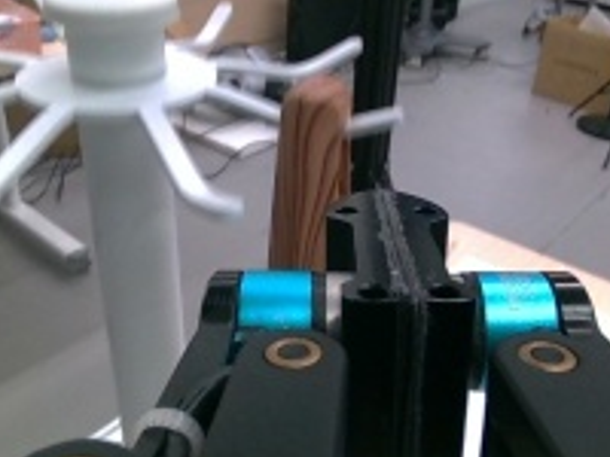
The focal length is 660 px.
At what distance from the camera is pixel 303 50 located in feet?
11.176

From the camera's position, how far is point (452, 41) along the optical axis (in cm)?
372.1

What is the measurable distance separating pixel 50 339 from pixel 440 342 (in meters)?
1.685

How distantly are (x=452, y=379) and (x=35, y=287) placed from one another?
1.868 m

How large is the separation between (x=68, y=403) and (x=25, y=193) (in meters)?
1.026

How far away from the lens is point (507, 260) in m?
0.854

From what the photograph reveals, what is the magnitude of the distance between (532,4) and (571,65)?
2166 millimetres

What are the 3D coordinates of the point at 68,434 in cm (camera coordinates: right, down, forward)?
(-48.6, 42.4, 137.7)

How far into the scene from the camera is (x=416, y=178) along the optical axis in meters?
2.475

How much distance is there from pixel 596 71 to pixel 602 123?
0.282 meters

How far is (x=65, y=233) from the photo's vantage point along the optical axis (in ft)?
6.692

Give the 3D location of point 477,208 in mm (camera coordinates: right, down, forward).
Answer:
(599, -69, 2291)

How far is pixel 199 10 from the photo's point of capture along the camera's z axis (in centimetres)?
313.7

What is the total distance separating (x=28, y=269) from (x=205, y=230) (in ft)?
1.711

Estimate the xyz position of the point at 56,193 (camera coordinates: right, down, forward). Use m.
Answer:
(-0.838, -0.119, 2.247)

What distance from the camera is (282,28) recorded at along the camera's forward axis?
357.3 centimetres

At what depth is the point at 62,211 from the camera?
2144 millimetres

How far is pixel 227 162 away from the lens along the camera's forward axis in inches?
97.97
